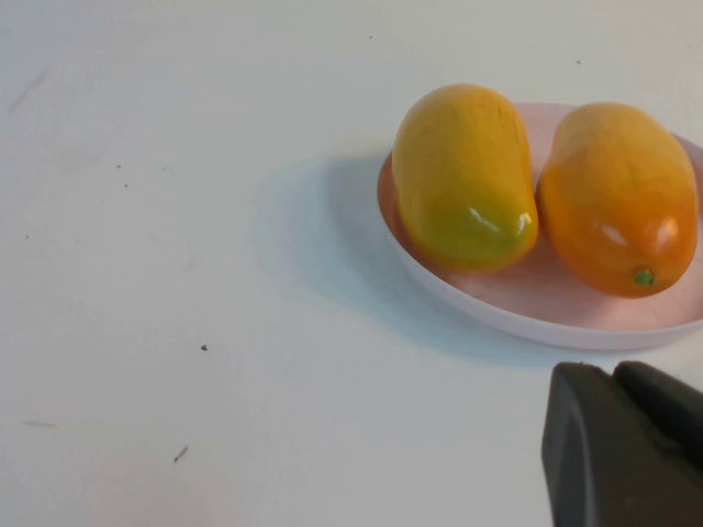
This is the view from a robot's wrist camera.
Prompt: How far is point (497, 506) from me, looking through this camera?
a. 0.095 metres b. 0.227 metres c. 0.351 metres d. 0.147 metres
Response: b.

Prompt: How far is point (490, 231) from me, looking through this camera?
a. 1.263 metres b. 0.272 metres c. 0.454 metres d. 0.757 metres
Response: b.

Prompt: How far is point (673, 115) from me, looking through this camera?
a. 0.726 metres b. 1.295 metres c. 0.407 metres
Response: c.

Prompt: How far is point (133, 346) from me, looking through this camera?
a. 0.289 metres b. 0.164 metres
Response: a.

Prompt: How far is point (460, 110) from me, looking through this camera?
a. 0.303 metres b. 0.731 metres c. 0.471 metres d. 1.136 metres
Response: a.

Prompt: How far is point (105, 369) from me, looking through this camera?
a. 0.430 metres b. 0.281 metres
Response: b.

